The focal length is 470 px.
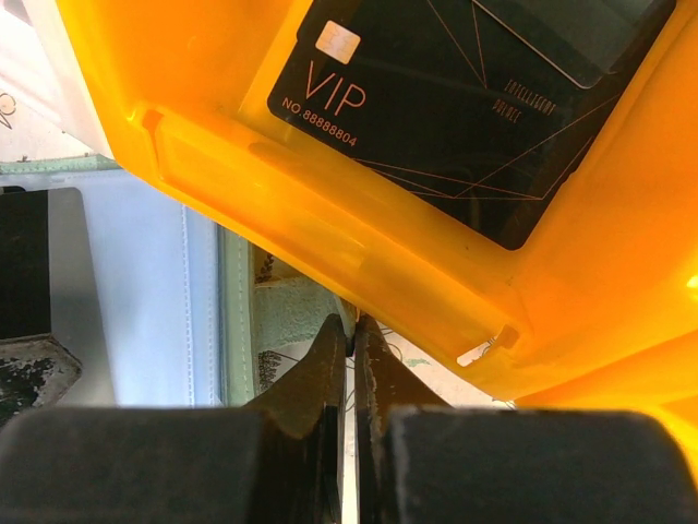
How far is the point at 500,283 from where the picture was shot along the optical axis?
0.117m

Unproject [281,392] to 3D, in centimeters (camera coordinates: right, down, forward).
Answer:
(-1.2, 2.4, 8.5)

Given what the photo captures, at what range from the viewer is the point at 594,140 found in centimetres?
12.9

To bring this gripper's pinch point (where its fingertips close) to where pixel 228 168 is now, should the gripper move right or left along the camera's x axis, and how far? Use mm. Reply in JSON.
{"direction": "left", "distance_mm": 28}

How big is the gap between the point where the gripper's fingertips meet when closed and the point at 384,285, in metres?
0.043

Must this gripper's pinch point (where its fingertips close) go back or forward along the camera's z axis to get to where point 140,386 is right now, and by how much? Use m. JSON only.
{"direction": "forward", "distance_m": 0.019}

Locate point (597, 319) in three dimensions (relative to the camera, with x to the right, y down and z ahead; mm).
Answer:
(42, 10, 79)

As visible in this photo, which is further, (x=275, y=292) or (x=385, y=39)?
(x=275, y=292)

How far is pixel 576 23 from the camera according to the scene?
0.126 m

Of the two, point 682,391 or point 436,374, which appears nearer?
point 682,391

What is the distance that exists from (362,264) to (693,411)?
0.264 ft

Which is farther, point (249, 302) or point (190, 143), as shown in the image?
point (249, 302)

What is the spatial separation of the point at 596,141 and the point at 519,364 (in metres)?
0.069

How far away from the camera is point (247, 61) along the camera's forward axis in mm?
137

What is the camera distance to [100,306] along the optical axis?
6.54 inches

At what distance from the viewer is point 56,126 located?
16.2 cm

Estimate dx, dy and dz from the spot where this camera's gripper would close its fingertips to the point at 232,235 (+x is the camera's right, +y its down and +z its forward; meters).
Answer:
(-0.039, -0.029, 0.006)

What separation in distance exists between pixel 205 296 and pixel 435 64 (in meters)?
0.102

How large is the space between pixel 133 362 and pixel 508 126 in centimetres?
14.6

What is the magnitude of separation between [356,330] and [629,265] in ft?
0.228

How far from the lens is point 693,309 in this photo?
6.5cm

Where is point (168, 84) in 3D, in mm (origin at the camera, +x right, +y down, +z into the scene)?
(-42, -41, 111)

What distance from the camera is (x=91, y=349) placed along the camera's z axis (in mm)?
167

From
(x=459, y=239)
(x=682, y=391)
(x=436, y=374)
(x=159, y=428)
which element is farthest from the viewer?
(x=436, y=374)

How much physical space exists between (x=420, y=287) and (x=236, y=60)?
0.083 m

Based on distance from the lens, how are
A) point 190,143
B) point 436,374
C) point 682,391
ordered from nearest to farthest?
point 682,391 → point 190,143 → point 436,374

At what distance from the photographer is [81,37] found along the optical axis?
90 millimetres
